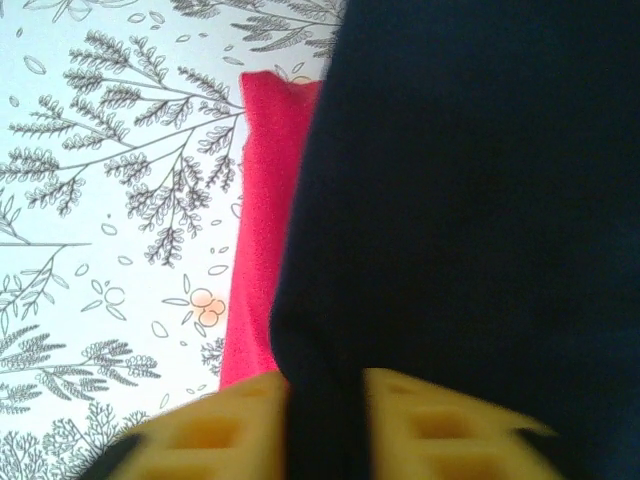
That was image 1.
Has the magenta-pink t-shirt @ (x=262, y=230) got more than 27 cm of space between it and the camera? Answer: no
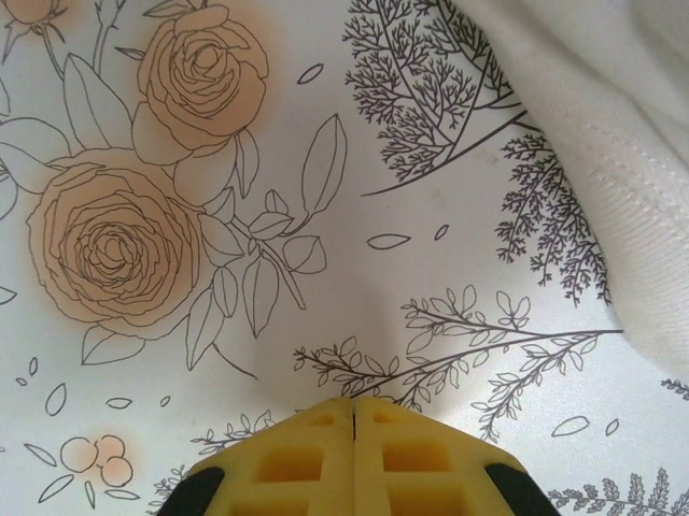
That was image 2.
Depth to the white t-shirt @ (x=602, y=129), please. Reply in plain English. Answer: 6.8 cm from the camera.
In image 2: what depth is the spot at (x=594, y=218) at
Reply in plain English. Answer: Roughly 7.9 cm from the viewpoint.
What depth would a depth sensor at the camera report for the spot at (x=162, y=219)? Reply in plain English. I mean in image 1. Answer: Approximately 17.3 cm.
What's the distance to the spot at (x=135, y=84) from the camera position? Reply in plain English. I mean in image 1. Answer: Close to 17.2 cm.
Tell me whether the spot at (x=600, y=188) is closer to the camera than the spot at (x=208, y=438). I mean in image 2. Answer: yes
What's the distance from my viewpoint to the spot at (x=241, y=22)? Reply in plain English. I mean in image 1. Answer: Its depth is about 17.9 cm.
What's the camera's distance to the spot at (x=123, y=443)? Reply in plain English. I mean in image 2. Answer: 9.8 cm from the camera.
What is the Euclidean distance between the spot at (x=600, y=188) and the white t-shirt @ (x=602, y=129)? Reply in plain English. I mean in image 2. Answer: My estimate is 1.1 cm.
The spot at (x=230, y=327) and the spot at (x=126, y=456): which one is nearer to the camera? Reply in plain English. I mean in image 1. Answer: The spot at (x=126, y=456), I think.
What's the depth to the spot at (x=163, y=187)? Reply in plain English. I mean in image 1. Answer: It's roughly 17.3 cm from the lens.
